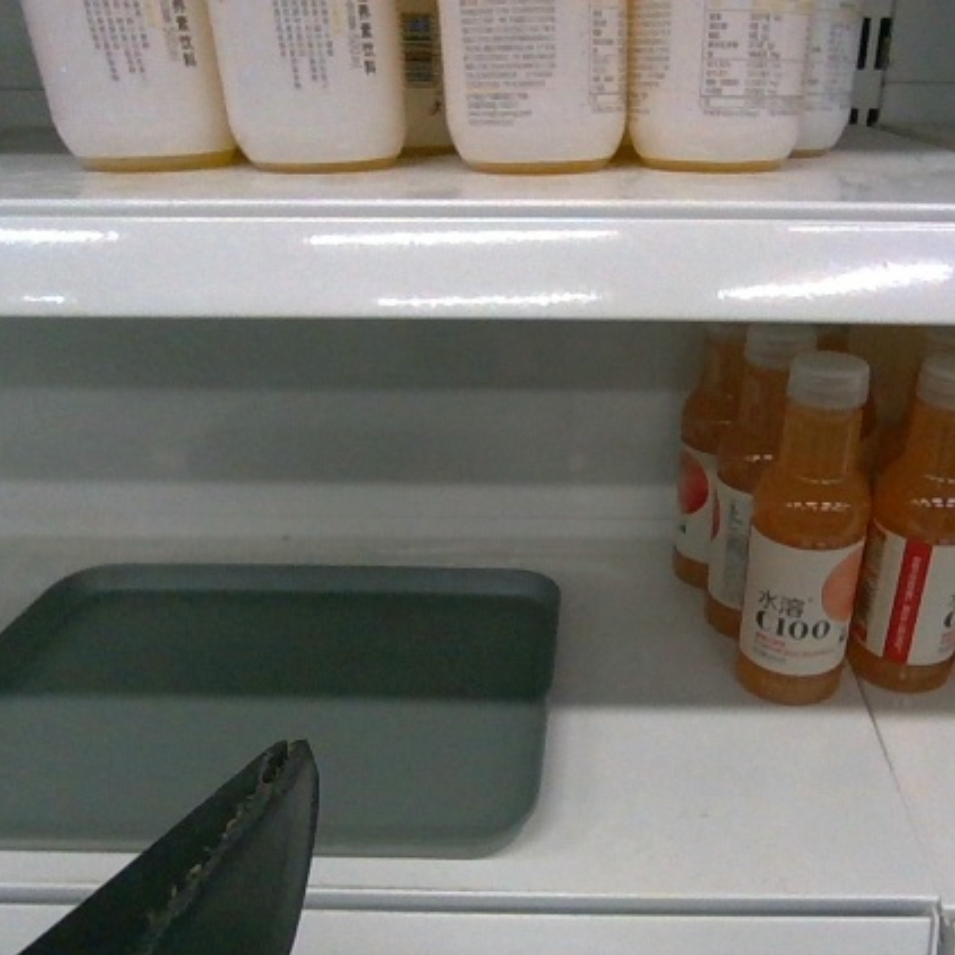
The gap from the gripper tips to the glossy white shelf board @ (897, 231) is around 217 mm.
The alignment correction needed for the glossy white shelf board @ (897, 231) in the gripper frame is 77 mm right and 20 mm up.
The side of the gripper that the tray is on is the left.
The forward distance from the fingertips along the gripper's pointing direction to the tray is 293 mm.
